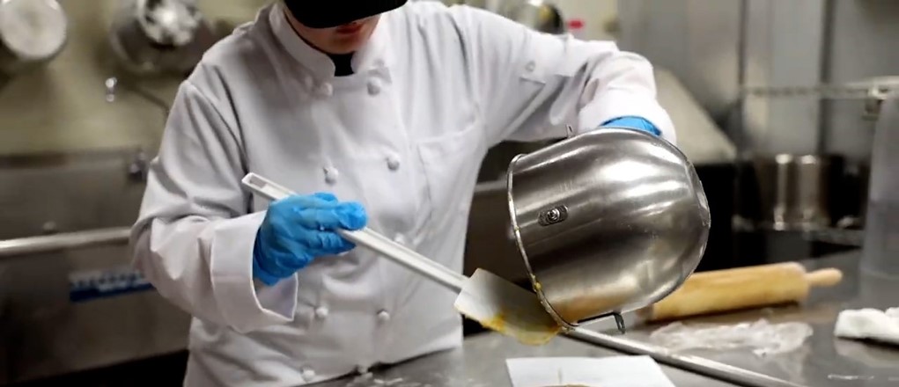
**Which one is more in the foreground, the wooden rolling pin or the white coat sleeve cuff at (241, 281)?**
The white coat sleeve cuff.

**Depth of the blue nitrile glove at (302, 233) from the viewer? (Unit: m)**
1.36 metres.

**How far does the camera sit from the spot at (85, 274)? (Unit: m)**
2.02 metres.

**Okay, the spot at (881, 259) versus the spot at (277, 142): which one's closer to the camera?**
The spot at (277, 142).

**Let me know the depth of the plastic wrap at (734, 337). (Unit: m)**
1.70 metres.

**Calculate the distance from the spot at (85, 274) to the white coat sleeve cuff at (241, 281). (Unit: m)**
0.70 metres.

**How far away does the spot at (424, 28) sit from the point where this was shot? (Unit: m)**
1.69 metres.

